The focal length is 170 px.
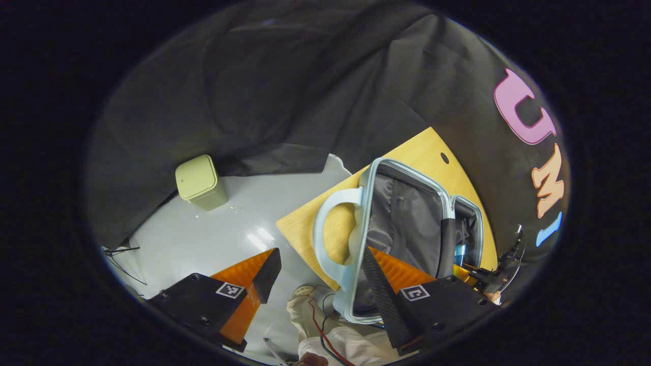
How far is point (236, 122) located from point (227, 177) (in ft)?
1.73

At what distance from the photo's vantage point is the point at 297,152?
2.757 feet

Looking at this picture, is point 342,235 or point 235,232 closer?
point 342,235

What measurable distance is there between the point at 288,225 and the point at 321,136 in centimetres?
66.7

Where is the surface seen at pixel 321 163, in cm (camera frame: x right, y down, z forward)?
(-3.1, -17.0, 104.4)

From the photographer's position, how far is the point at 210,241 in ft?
2.30

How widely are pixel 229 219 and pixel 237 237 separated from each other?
12.4 cm

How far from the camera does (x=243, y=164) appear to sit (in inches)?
29.03

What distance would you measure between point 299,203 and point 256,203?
267mm

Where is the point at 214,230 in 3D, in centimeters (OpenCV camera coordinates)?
(-63.1, 27.7, 73.5)

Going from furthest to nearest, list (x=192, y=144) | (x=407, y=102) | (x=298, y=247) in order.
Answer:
(x=407, y=102), (x=192, y=144), (x=298, y=247)

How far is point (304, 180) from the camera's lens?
105.1 centimetres

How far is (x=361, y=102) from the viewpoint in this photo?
28.91 inches

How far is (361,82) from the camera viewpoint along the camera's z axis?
1.907ft

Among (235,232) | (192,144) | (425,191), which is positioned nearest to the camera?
(425,191)

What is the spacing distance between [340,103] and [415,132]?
401 millimetres

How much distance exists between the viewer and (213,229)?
0.73 meters

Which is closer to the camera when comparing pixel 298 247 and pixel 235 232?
pixel 298 247

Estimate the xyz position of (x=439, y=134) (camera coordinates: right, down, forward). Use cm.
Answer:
(52.4, -27.4, 58.5)

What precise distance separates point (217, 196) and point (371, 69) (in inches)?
37.89

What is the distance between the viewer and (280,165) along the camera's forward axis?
0.89 meters

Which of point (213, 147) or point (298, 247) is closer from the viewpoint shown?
point (298, 247)

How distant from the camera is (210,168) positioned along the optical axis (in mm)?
570
